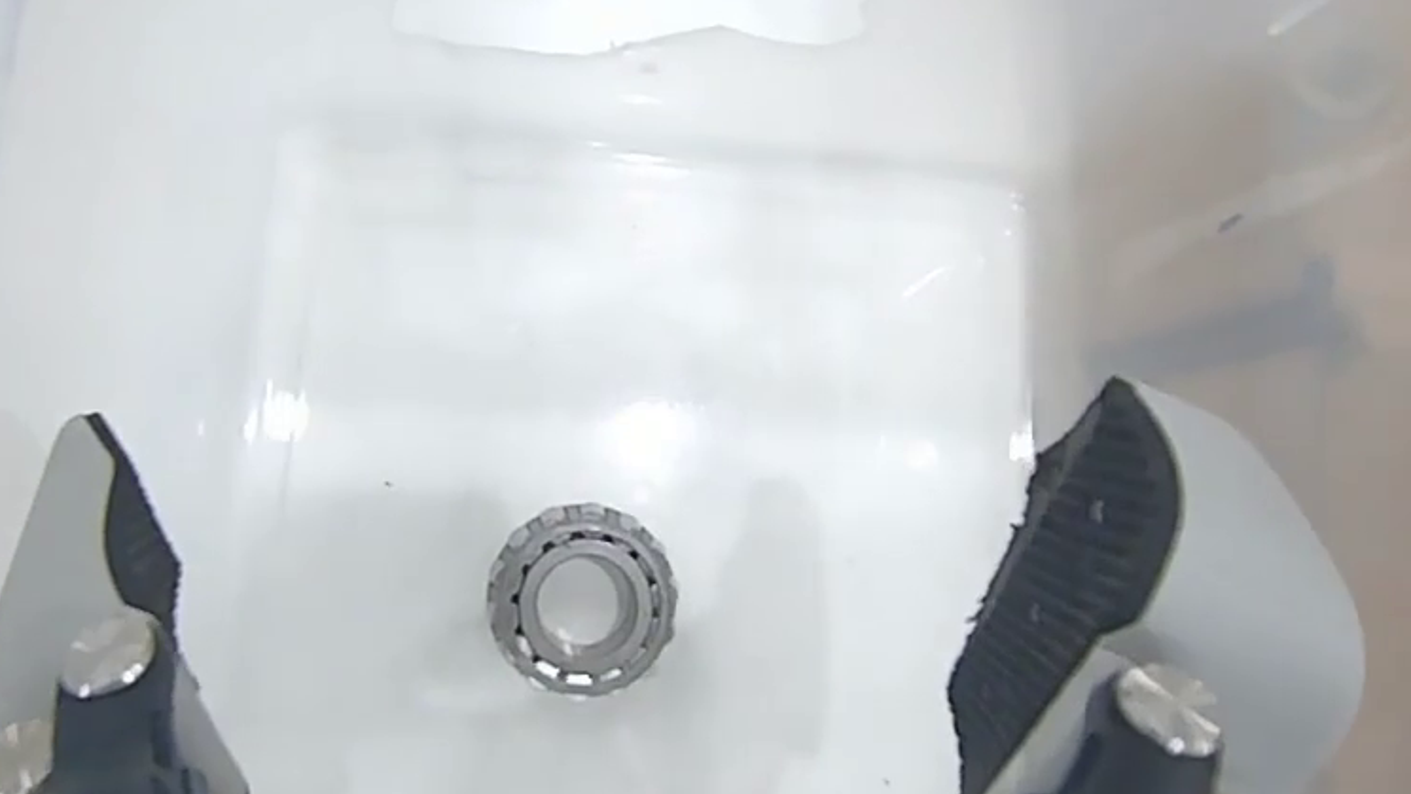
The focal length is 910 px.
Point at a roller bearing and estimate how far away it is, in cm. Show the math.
Location: (578, 603)
Endpoints: (582, 505), (582, 696)
Size in pixels = 696 - 505 = 191 px
True size ≈ 3.6 cm
Depth = focal length * true size / size in pixels = 910 * 3.6 / 191 = 17.2 cm
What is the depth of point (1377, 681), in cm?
11.3
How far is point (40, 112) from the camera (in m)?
0.114
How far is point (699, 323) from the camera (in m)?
0.196
